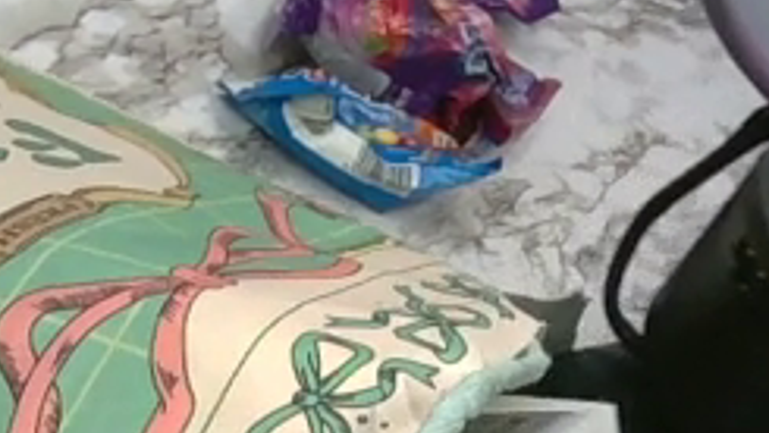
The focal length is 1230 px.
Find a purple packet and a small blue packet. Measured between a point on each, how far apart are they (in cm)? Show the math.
Purple packet: pixel (368, 10), depth: about 54.5 cm
Small blue packet: pixel (381, 155), depth: about 55.0 cm
Offset in the image plane: about 6.4 cm
Depth offset = 55.0 - 54.5 = 0.5 cm
Straight-line distance = sqrt(offset in the image plane^2 + depth offset^2) = sqrt(6.4^2 + 0.5^2) = 6.4 cm
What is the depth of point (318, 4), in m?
0.541
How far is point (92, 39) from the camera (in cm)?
51.6
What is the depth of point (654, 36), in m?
0.808
